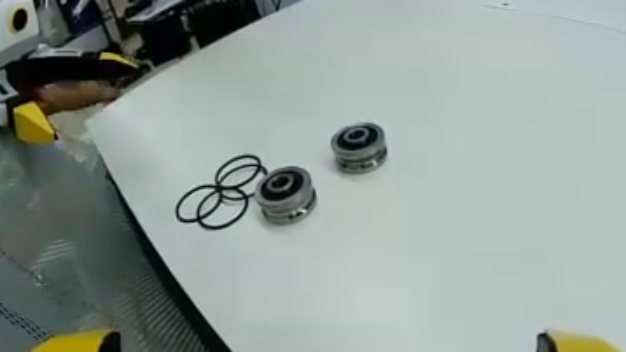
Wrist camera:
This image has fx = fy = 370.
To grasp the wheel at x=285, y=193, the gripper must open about 4 cm.
